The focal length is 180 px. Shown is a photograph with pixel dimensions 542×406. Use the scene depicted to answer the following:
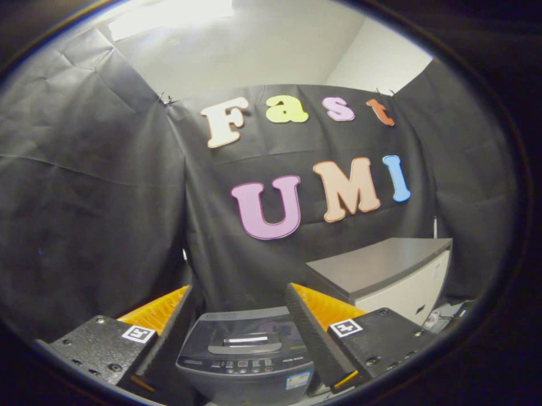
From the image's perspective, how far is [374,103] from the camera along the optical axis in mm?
956

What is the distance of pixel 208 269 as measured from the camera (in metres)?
0.713

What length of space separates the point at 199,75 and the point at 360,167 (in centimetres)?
145.1

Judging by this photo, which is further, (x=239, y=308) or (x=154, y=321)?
(x=239, y=308)

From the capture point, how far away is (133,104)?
1.622 feet

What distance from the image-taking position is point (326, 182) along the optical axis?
31.78 inches

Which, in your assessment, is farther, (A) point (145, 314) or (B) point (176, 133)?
(B) point (176, 133)

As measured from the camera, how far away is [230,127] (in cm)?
77.9

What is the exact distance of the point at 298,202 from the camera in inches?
31.01

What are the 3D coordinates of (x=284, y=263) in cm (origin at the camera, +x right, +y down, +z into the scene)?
(6.5, 29.2, 74.5)

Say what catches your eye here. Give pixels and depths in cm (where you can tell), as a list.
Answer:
- light-coloured handle bar (246, 341): 38.1 cm
- small square marker (139, 332)
- pale sticker (297, 379)
- white cabinet (406, 293)
- control panel (246, 364)
- white room wall (259, 51)

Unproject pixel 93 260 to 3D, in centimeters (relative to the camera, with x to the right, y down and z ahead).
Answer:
(-40.2, 15.2, 25.6)

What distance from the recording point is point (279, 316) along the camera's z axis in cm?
51.3

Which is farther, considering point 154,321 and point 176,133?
point 176,133

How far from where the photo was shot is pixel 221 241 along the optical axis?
0.732 meters

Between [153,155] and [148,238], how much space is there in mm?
372

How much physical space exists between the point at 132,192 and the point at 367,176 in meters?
0.992

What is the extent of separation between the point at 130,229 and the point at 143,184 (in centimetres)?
18.9
